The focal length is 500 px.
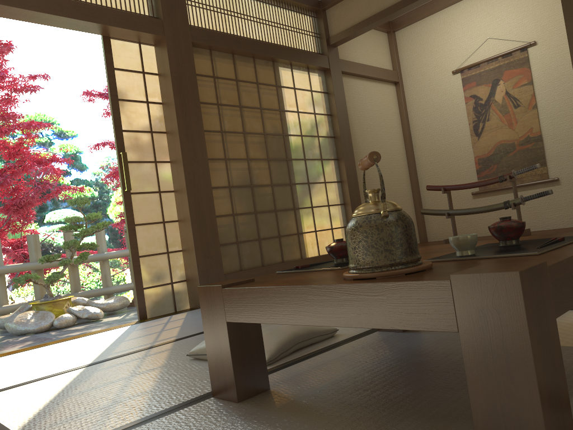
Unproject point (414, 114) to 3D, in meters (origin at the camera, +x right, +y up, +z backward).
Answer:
(1.65, 1.29, -6.36)

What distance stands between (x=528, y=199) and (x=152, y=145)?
11.3 ft

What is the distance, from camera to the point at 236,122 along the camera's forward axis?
4.57m

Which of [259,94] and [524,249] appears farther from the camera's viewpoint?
[259,94]

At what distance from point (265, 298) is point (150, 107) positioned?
3.17m

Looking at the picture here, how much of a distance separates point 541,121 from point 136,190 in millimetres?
4206

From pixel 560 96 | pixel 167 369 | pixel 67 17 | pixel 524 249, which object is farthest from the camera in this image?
pixel 560 96

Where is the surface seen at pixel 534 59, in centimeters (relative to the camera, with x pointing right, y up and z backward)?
(264, 166, -529)

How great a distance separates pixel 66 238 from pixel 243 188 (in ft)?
9.09

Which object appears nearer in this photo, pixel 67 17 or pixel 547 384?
pixel 547 384

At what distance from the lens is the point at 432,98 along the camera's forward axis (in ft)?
20.2

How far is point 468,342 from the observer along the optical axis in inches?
36.3

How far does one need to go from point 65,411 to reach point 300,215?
11.5ft

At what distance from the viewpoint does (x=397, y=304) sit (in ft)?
3.38

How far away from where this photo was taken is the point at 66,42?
987 centimetres

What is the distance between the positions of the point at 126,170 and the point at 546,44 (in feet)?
14.5

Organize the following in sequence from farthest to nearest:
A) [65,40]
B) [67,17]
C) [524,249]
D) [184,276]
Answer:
[65,40], [184,276], [67,17], [524,249]

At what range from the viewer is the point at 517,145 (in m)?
5.46

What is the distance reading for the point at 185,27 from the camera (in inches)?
165

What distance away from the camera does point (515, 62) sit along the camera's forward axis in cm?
541

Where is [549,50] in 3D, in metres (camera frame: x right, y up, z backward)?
(2.74, 1.71, -5.17)

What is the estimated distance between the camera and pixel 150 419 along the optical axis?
1.43 m
